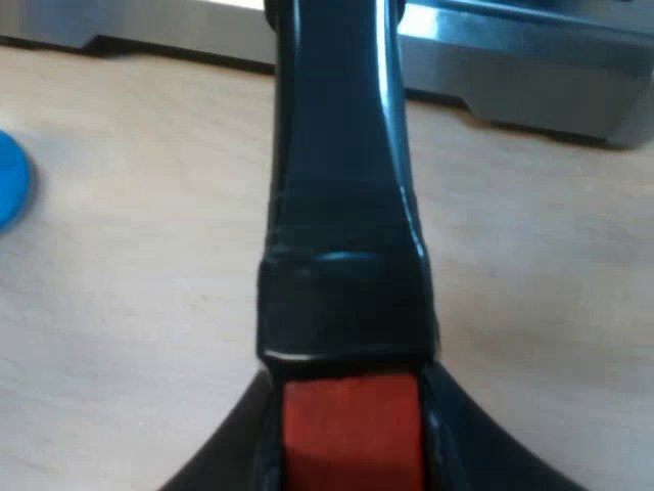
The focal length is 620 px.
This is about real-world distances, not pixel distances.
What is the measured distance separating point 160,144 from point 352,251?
0.208m

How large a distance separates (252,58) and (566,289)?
0.162 meters

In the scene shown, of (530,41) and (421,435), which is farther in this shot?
(530,41)

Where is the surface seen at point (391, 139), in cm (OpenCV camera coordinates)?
(0.9, -1.9, 10.0)

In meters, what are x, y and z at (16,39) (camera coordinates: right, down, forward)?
(-0.143, -0.098, 0.282)

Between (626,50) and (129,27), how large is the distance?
0.620 ft

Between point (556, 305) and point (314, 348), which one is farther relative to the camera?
point (556, 305)

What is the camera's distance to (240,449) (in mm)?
77

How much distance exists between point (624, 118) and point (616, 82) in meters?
0.018

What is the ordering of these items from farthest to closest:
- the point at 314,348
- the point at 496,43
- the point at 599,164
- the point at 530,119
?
the point at 599,164 > the point at 530,119 > the point at 496,43 > the point at 314,348

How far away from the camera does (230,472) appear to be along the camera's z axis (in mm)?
73

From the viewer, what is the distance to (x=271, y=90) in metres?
0.288

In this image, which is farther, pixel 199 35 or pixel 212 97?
pixel 212 97

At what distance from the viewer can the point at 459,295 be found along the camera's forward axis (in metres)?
0.264

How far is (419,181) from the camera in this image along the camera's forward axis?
277 millimetres

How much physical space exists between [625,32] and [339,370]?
206 mm

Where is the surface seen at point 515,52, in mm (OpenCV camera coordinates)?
(66, -76, 233)

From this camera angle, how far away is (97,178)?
0.893 ft

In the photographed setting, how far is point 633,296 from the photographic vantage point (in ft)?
0.875

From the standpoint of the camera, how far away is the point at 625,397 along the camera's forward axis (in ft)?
0.837

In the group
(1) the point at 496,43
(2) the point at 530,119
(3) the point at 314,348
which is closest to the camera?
(3) the point at 314,348

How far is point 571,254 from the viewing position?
0.888 ft

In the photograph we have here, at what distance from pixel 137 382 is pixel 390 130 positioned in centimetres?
18.6
